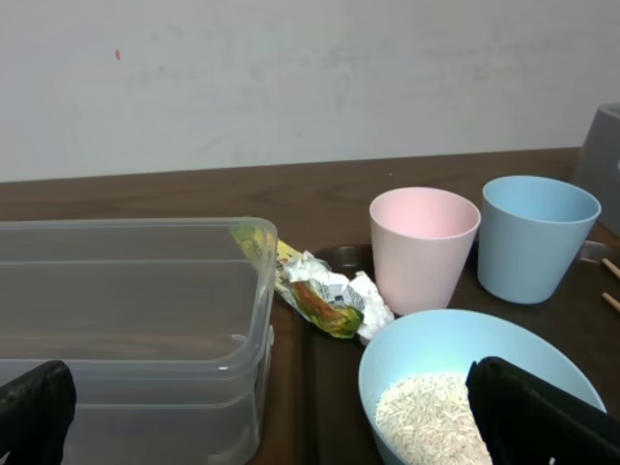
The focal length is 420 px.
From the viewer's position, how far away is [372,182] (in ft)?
1.805

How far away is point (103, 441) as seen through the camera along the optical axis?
21.7cm

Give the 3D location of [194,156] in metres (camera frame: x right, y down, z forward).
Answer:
(-0.169, -0.110, 0.596)

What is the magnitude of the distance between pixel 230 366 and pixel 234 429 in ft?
0.176

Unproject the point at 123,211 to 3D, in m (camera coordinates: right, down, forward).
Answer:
(-0.233, -0.027, 0.504)

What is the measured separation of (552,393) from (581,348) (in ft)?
0.907

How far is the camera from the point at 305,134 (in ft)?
1.941

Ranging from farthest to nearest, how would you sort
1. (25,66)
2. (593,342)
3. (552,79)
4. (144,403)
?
1. (552,79)
2. (25,66)
3. (593,342)
4. (144,403)

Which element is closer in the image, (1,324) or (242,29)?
(1,324)

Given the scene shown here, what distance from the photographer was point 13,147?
56.9 centimetres

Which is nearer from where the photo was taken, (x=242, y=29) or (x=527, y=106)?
(x=242, y=29)

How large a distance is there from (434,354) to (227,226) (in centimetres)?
15.9

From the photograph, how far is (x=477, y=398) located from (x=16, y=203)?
0.620 m

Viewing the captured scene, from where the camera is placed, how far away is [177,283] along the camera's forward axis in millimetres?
312

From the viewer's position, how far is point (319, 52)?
0.538 meters

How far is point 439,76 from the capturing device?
0.566 meters

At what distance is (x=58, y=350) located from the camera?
31.1 cm

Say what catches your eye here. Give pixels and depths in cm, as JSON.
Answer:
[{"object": "tub", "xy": [65, 297], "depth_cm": 32.0}, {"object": "bowl", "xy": [438, 341], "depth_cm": 27.4}]
